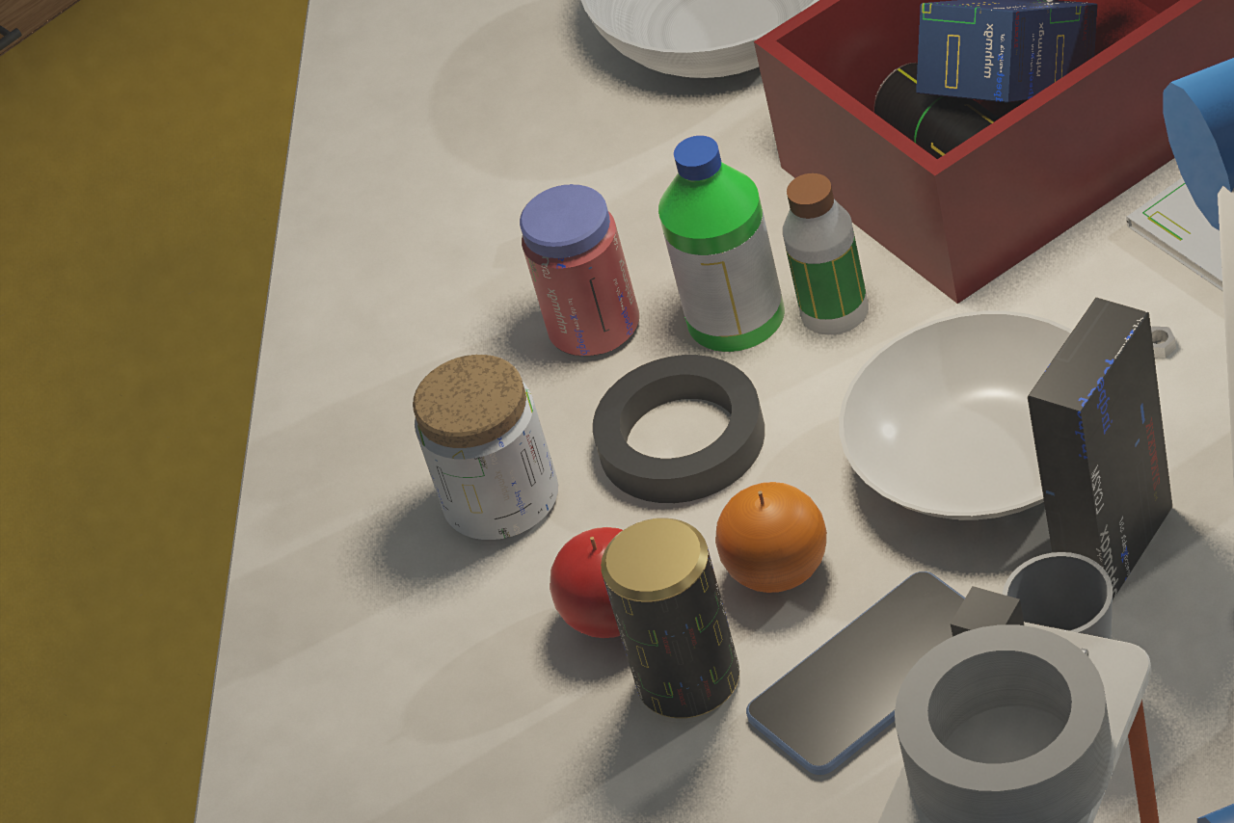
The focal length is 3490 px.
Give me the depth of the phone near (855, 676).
approx. 216 centimeters
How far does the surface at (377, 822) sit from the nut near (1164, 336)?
approx. 61 centimeters
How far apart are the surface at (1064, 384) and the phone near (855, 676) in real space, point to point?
approx. 24 centimeters
